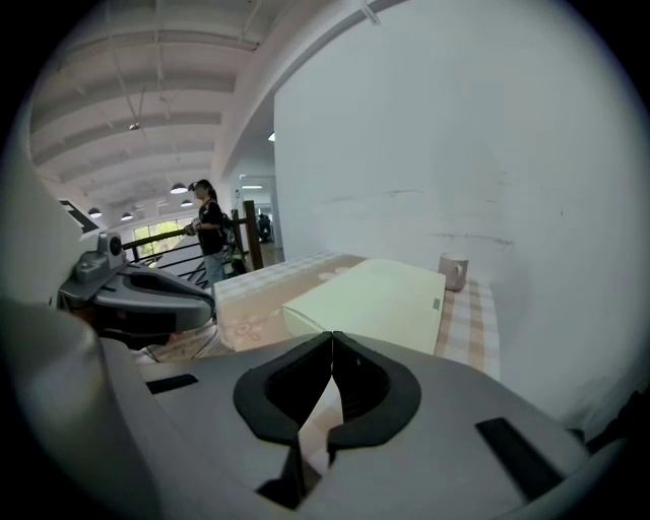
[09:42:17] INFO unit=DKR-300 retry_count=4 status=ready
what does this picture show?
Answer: a wide fisheye view past a gripper's black jaws toward a table with a pale flat box-like object and a mug next to a white wall, with someone standing by a railing further back.
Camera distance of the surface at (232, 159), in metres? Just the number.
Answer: 2.271
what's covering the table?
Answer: a checkered tablecloth
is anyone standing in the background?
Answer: yes, one person
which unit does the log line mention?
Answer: DKR-300
